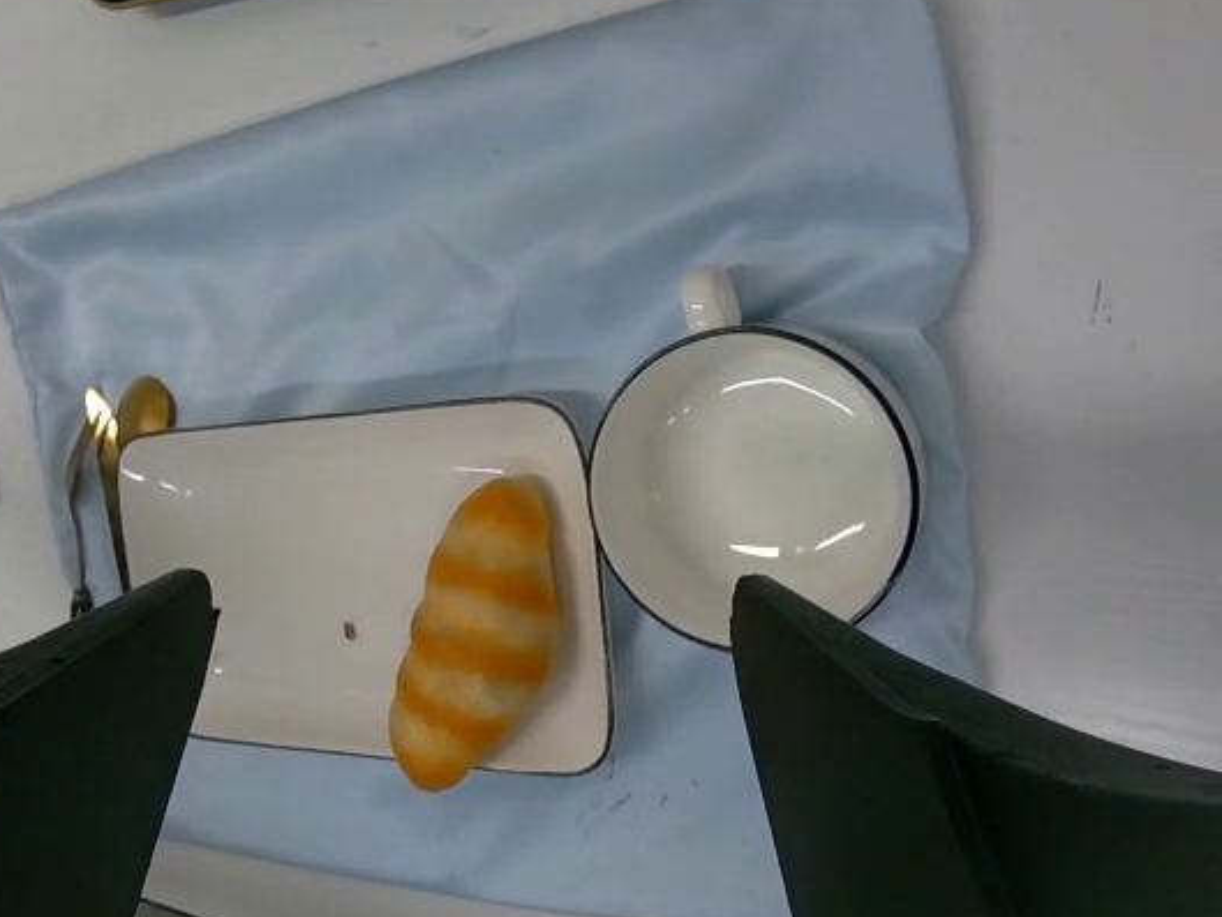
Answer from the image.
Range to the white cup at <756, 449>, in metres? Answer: 0.321 m
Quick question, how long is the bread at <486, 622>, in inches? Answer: 5.1 in
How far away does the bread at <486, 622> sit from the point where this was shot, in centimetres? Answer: 34.3 cm
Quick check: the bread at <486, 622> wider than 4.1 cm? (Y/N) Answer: Y
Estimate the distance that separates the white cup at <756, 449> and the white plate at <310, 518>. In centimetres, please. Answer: 20.3 cm
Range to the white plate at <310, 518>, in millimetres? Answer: 415 mm
